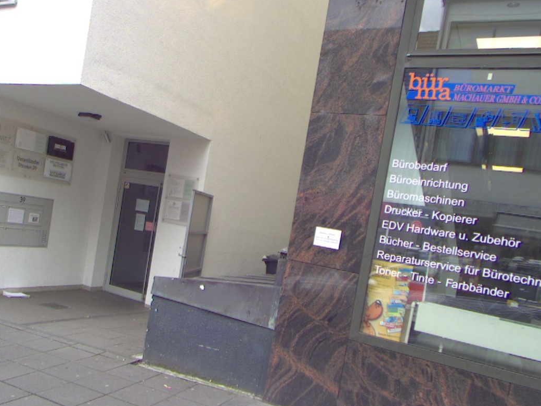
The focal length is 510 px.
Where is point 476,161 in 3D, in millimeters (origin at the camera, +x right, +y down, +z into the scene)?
(3120, -595, 8563)

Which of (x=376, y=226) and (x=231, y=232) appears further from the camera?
(x=231, y=232)

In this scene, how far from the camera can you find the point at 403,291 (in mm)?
4166

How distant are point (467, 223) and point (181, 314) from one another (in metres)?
2.57

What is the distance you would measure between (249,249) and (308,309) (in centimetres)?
613

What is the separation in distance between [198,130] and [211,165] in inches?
28.3

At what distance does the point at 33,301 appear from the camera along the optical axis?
756 cm

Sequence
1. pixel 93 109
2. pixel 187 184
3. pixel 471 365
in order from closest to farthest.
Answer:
pixel 471 365, pixel 93 109, pixel 187 184

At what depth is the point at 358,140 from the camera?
168 inches

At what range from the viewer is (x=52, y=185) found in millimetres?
8316

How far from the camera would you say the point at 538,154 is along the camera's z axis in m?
10.4

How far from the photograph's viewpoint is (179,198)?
339 inches

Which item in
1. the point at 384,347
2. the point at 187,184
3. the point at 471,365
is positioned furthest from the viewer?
the point at 187,184

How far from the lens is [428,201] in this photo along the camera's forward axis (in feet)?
13.2

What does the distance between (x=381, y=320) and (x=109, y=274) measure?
6571 millimetres

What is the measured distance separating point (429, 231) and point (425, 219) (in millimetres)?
221

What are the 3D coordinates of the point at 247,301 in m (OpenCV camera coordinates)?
(-0.21, 0.85, 4.61)

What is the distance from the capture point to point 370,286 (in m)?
4.18

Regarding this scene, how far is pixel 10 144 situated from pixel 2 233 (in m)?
1.33

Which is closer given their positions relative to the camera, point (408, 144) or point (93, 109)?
point (408, 144)

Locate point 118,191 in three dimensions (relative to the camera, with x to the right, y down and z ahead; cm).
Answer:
(-289, -23, 954)

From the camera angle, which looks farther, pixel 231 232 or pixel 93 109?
pixel 231 232

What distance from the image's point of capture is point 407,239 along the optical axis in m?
4.27
